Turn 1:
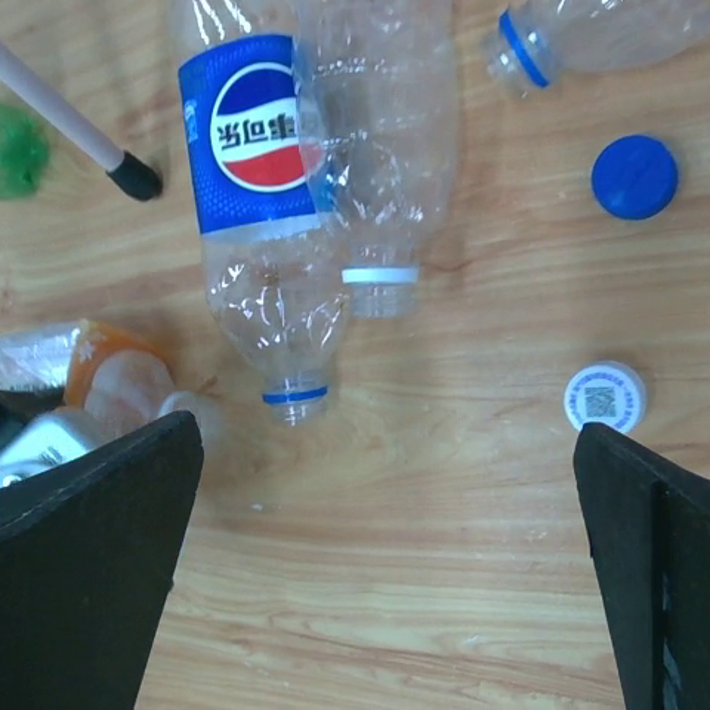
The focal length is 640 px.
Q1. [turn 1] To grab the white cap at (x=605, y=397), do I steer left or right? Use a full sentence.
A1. The white cap at (x=605, y=397) is positioned to the gripper's right.

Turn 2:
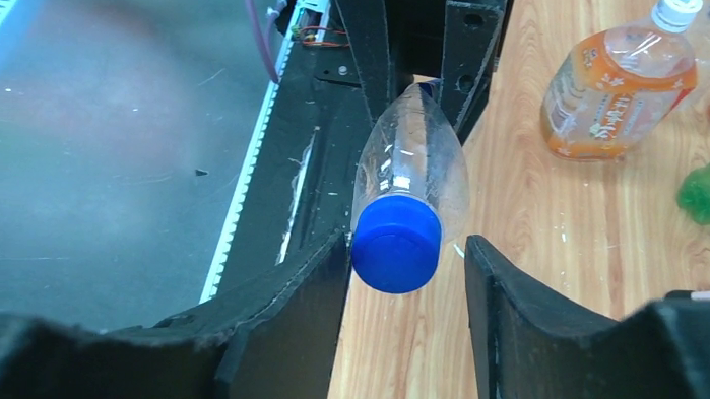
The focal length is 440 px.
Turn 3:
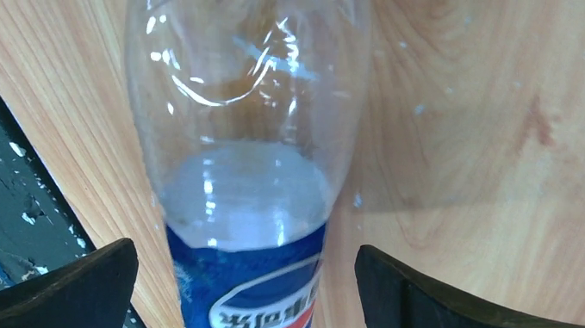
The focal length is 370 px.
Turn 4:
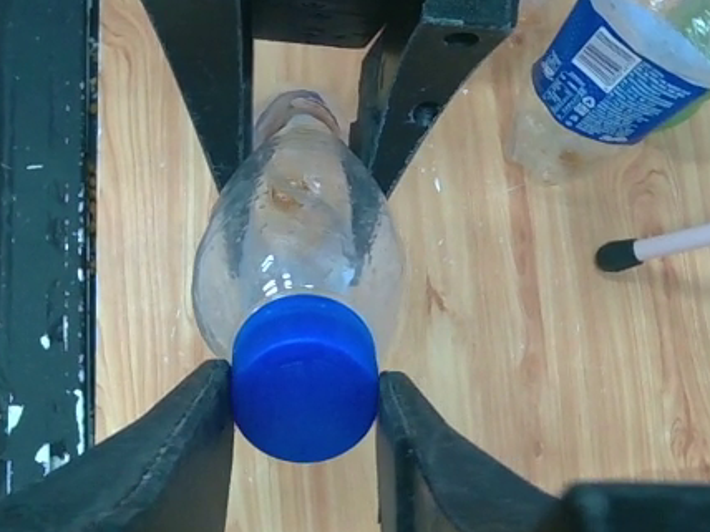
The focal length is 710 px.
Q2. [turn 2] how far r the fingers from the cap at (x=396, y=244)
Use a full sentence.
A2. The Euclidean distance from the gripper fingertips to the cap at (x=396, y=244) is 7 mm.

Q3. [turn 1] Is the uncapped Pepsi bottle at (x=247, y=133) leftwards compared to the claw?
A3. Yep.

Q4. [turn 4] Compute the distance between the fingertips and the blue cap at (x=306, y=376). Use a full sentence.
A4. Measured from the fingertips, the blue cap at (x=306, y=376) is 16 mm away.

